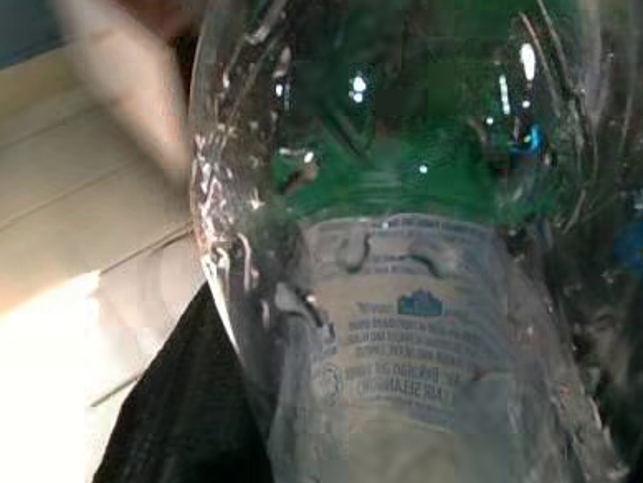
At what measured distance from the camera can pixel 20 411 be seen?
0.917m

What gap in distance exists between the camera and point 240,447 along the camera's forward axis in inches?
2.65

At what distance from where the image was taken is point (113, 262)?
1.077 meters

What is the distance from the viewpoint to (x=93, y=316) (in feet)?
3.315

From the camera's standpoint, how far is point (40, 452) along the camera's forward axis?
2.890ft

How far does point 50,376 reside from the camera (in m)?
0.949

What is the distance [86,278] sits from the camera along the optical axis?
3.464ft

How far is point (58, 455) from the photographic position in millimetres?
877

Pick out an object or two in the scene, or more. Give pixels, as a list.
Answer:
- clear plastic bottle (438, 214)
